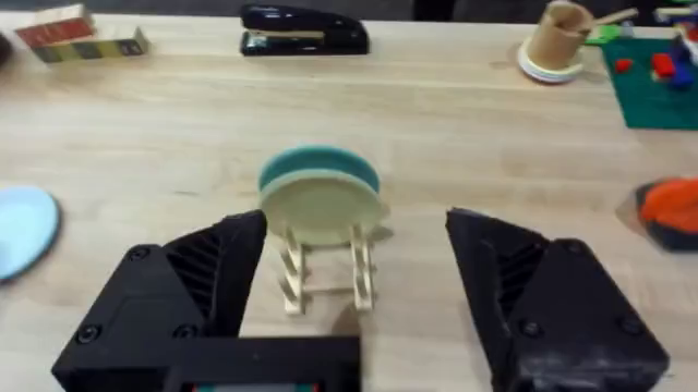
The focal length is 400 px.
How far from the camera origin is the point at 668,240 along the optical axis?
0.39m

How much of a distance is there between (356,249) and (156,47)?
17.55 inches

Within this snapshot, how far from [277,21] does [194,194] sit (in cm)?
25.6

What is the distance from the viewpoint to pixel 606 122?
1.587ft

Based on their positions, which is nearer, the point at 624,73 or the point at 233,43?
the point at 624,73

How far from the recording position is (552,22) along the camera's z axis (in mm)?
467

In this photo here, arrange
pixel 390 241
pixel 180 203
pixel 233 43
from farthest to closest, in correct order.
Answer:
1. pixel 233 43
2. pixel 180 203
3. pixel 390 241

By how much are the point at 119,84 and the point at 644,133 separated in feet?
2.24

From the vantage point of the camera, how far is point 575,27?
0.47 m

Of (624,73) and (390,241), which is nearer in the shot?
(390,241)

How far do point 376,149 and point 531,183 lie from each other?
179 mm

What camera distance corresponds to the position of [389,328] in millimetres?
378

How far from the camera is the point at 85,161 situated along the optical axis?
0.49 m

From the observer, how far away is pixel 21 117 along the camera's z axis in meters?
0.54

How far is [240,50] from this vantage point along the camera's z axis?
573 mm

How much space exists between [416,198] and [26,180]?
0.47 metres

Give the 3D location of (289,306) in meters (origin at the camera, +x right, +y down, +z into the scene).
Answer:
(-0.061, 0.110, 0.376)

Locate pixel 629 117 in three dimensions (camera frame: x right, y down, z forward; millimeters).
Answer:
(335, -89, 484)

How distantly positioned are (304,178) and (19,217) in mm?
366

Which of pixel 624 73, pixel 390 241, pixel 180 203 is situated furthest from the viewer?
pixel 624 73

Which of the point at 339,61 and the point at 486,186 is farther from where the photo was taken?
the point at 339,61

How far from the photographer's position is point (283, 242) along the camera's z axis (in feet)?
1.40

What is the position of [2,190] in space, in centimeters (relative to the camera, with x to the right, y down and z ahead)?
(-42.1, 0.0, 47.7)
